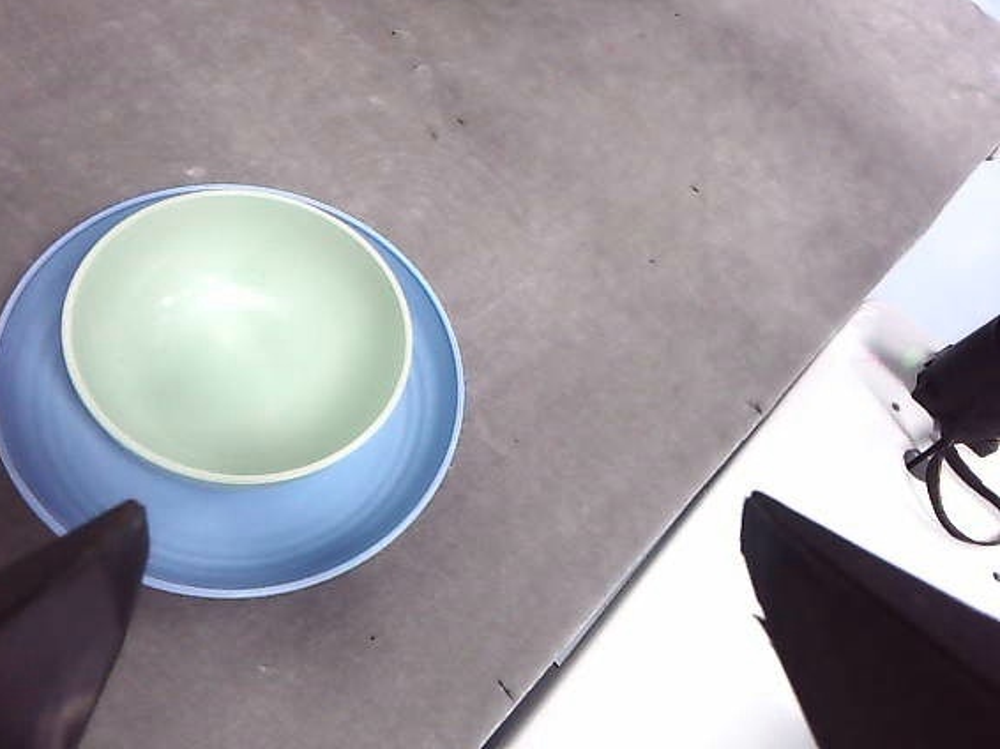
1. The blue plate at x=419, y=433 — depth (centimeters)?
37.5 cm.
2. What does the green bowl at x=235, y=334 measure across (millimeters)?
145 mm.
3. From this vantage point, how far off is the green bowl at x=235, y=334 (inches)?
15.0 in.
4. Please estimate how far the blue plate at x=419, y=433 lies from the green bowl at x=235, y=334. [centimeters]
9.9 cm.
